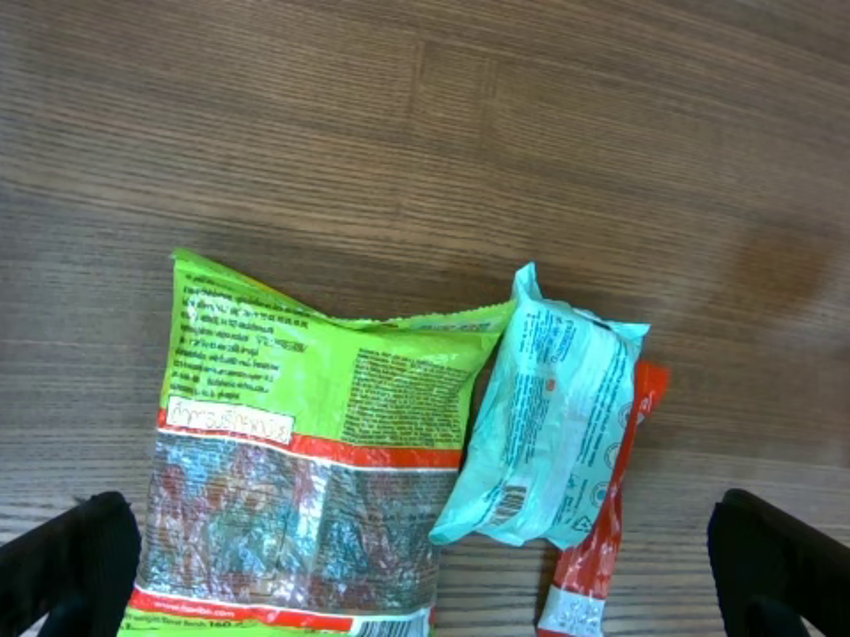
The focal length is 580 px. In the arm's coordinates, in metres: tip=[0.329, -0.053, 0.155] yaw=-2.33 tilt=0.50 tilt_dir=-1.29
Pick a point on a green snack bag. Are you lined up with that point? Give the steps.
Green snack bag: pixel (312, 414)
Where the gripper would land: (332, 392)
Gap right in the image ≈ -0.007 m
Gap up in the image ≈ -0.010 m
Image right, in the arm's axes = (cos(yaw), sin(yaw)) = (cos(-2.33), sin(-2.33)) = (-0.688, -0.725)
Image up, in the arm's axes = (-sin(yaw), cos(yaw)) = (0.725, -0.688)
Move = gap right × image right + gap up × image up = -0.007 × (-0.688, -0.725) + (-0.010) × (0.725, -0.688) = (-0.002, 0.012) m
New position = tip + move = (0.329, -0.053) + (-0.002, 0.012) = (0.327, -0.041) m
Length of the move = √((-0.002)² + 0.012²) = 0.012 m
Lined up (within 0.02 m)? 0.012 < 0.02, so yes
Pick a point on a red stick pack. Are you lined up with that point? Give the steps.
Red stick pack: pixel (585, 572)
Where the gripper would land: (332, 392)
Gap right in the image ≈ 0.126 m
Gap up in the image ≈ -0.097 m
Image right, in the arm's axes = (cos(yaw), sin(yaw)) = (cos(-2.33), sin(-2.33)) = (-0.688, -0.725)
Image up, in the arm's axes = (-sin(yaw), cos(yaw)) = (0.725, -0.688)
Move = gap right × image right + gap up × image up = 0.126 × (-0.688, -0.725) + (-0.097) × (0.725, -0.688) = (-0.157, -0.025) m
New position = tip + move = (0.329, -0.053) + (-0.157, -0.025) = (0.172, -0.078) m
Length of the move = √((-0.157)² + (-0.025)²) = 0.159 m
Lined up (within 0.02 m)? 0.159 ≥ 0.02, so no
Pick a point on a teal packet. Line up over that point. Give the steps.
Teal packet: pixel (528, 494)
Where the gripper would land: (332, 392)
Gap right in the image ≈ 0.084 m
Gap up in the image ≈ -0.046 m
Image right, in the arm's axes = (cos(yaw), sin(yaw)) = (cos(-2.33), sin(-2.33)) = (-0.688, -0.725)
Image up, in the arm's axes = (-sin(yaw), cos(yaw)) = (0.725, -0.688)
Move = gap right × image right + gap up × image up = 0.084 × (-0.688, -0.725) + (-0.046) × (0.725, -0.688) = (-0.091, -0.029) m
New position = tip + move = (0.329, -0.053) + (-0.091, -0.029) = (0.238, -0.082) m
Length of the move = √((-0.091)² + (-0.029)²) = 0.096 m
Lined up already (within 0.02 m)? 0.096 ≥ 0.02, so no
